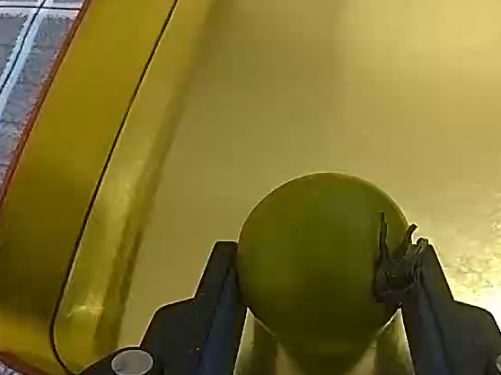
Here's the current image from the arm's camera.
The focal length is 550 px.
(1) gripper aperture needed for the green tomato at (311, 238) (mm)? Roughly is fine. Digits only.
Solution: 38
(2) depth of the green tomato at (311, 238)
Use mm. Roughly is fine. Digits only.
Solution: 107
